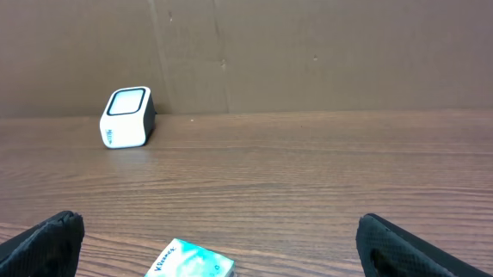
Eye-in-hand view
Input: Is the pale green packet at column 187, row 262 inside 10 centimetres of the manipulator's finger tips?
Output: no
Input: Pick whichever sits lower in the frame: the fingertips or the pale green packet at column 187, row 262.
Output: the pale green packet at column 187, row 262
